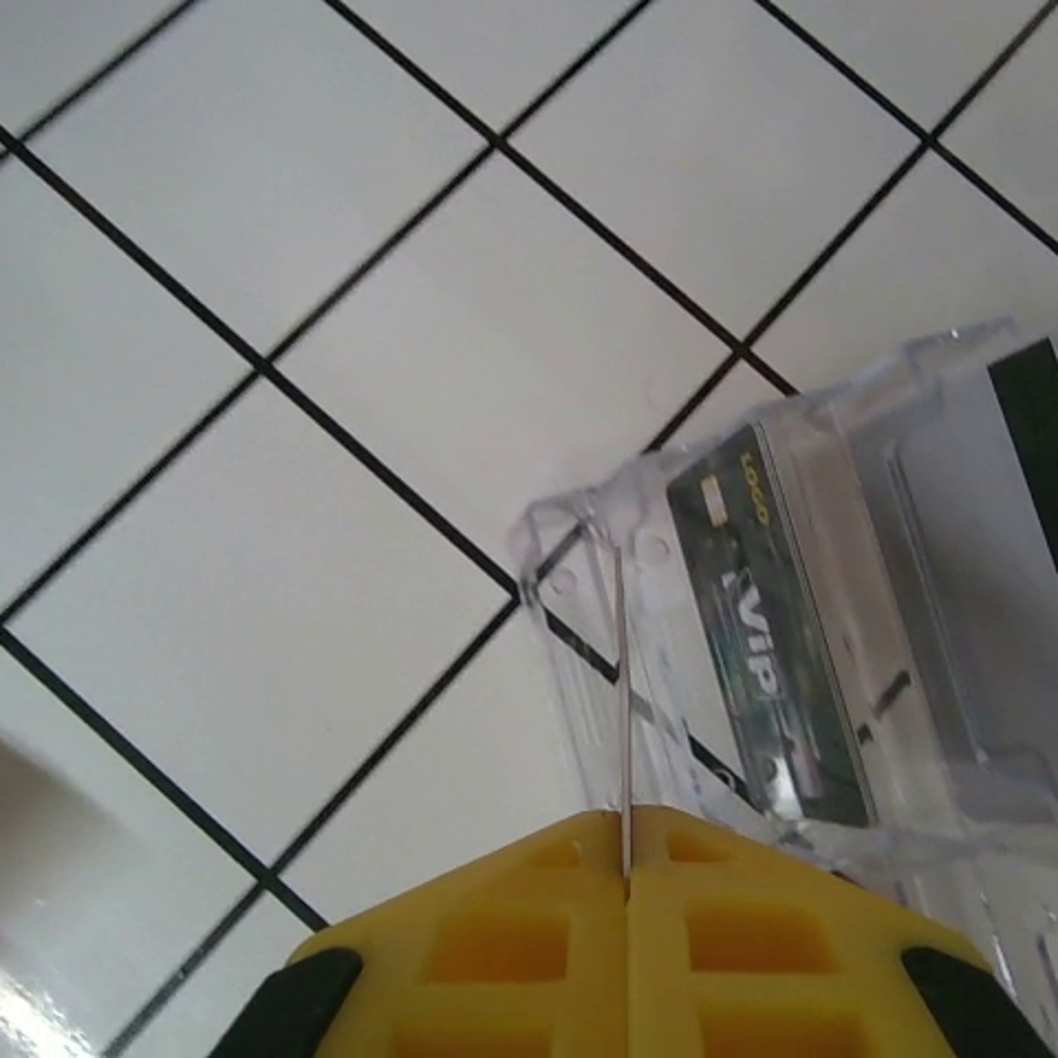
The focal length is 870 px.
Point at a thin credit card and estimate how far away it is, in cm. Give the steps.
Position in the image: (776, 682)
Edge pixels: (711, 452), (817, 818)
Size in pixels = sqrt((817 - 711)^2 + (818 - 452)^2) = 381 px
Real size: about 8.5 cm
Distance from the camera = focal length * real size / size in pixels = 870 * 8.5 / 381 = 19.4 cm
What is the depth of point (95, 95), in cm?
25.8
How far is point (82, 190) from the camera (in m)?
0.253
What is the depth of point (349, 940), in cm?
6.5
